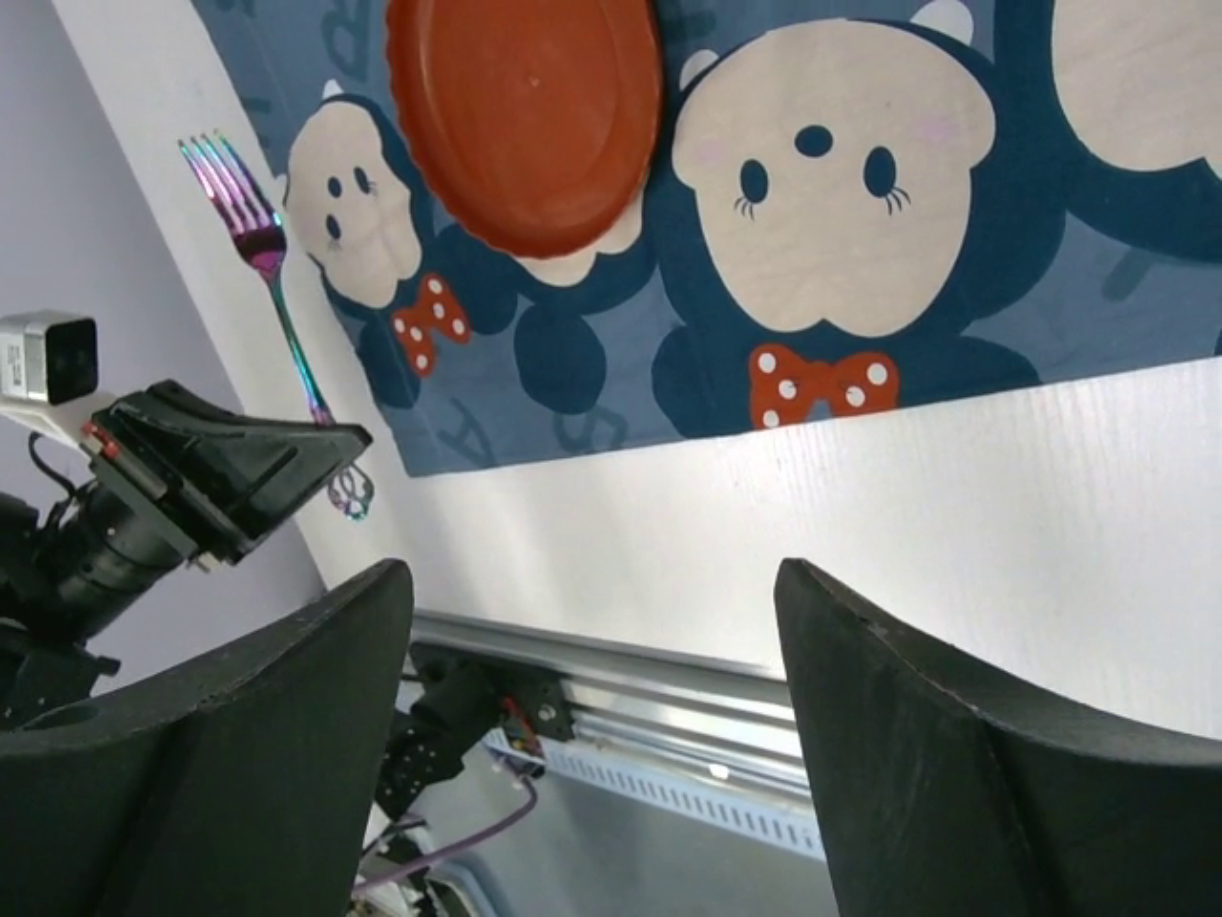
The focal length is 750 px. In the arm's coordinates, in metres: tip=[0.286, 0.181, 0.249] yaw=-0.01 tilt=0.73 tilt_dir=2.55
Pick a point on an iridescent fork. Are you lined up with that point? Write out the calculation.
Iridescent fork: at (239, 201)
Spot straight below the gripper: (928, 306)
Gap right in the image ≈ -0.300 m
Gap up in the image ≈ 0.026 m
Image right, in the arm's axes = (cos(yaw), sin(yaw)) = (cos(-0.01), sin(-0.01)) = (1.000, -0.010)
Image up, in the arm's axes = (-sin(yaw), cos(yaw)) = (0.010, 1.000)
Move = gap right × image right + gap up × image up = -0.300 × (1.000, -0.010) + 0.026 × (0.010, 1.000) = (-0.300, 0.029) m
Target = tip + move = (0.286, 0.181) + (-0.300, 0.029) = (-0.014, 0.210) m
Distance to move = √((-0.300)² + 0.029²) = 0.301 m
Lined up (within 0.02 m)? 0.301 ≥ 0.02, so no
